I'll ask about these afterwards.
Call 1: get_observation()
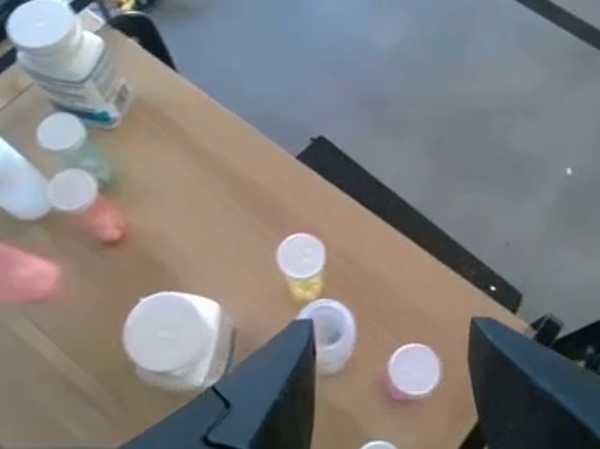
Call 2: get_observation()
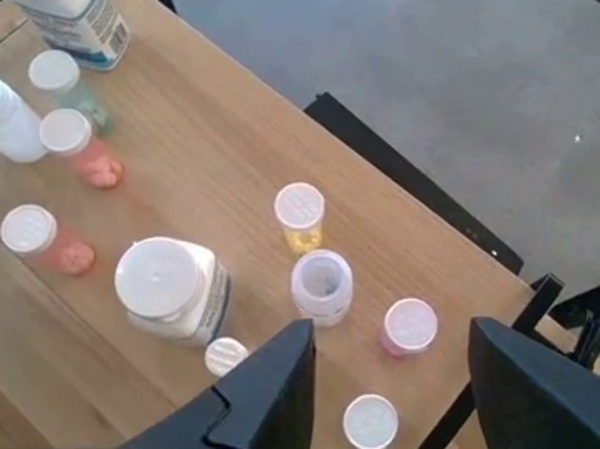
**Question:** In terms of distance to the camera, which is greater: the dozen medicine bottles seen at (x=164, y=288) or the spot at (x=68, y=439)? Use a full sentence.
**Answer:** Comparing the spot at (x=68, y=439) and the dozen medicine bottles seen at (x=164, y=288), the more distant object is the spot at (x=68, y=439).

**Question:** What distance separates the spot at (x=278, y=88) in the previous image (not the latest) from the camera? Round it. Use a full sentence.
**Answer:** The spot at (x=278, y=88) in the previous image (not the latest) sits 167 cm from the camera.

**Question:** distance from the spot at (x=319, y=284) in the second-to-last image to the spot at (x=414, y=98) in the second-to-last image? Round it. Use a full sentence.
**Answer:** The spot at (x=319, y=284) in the second-to-last image and the spot at (x=414, y=98) in the second-to-last image sit about 139 cm from each other.

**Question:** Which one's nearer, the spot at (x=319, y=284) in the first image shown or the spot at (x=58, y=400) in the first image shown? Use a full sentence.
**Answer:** Of the two, the spot at (x=319, y=284) in the first image shown and the spot at (x=58, y=400) in the first image shown, the one nearest the camera is the spot at (x=319, y=284) in the first image shown.

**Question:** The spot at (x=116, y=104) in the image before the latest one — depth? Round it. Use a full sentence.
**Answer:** Relative to the camera, the spot at (x=116, y=104) in the image before the latest one sits at a depth of 40 cm.

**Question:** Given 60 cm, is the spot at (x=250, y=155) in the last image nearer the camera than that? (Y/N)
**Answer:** Y

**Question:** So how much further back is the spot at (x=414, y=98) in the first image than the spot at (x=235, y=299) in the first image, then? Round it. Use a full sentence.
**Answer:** The extra depth of the spot at (x=414, y=98) in the first image over the spot at (x=235, y=299) in the first image is 127 cm.

